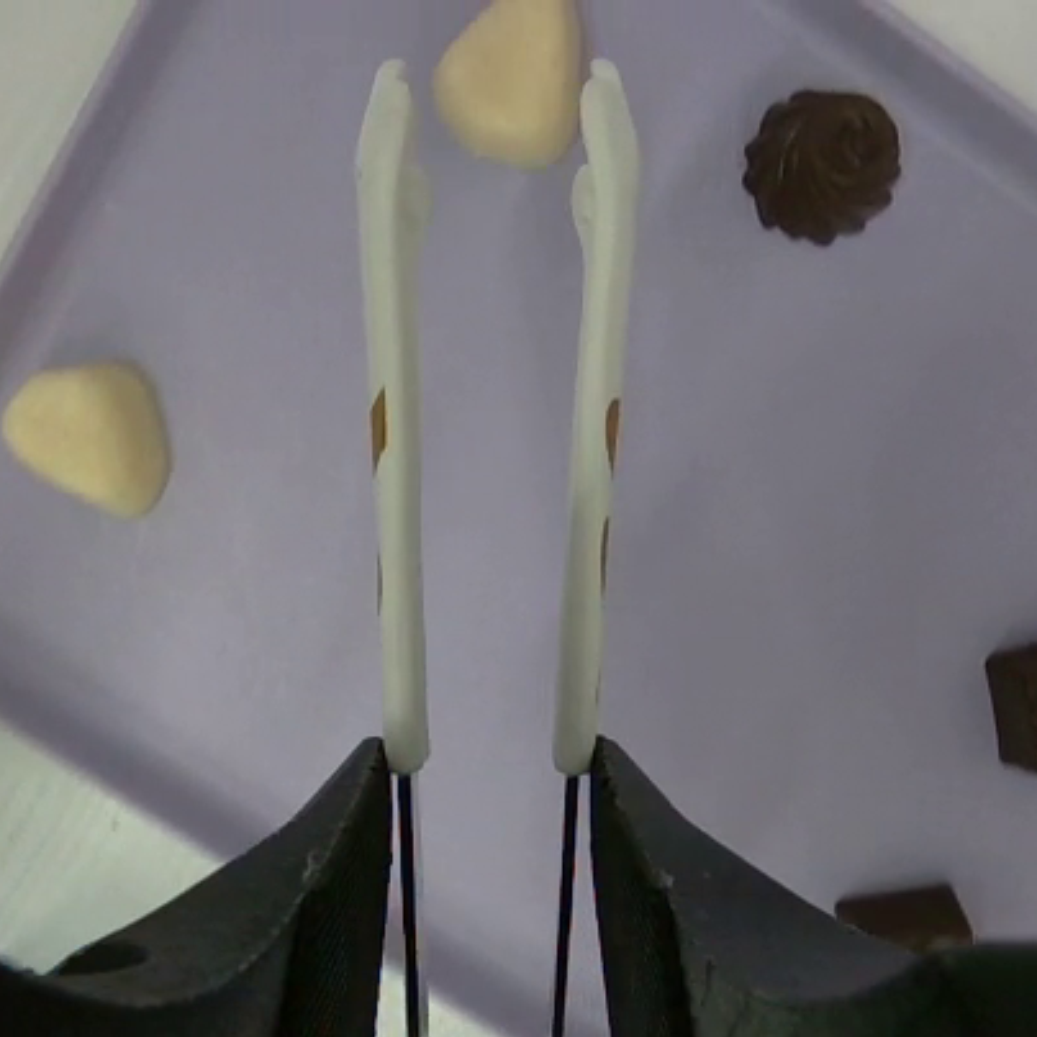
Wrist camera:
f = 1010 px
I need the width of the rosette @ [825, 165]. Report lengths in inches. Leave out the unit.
1.1
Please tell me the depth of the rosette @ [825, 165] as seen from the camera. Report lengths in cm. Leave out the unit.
18.8
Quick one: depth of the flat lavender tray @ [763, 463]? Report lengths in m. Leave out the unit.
0.215
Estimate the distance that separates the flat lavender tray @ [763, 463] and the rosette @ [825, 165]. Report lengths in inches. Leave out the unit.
2.3
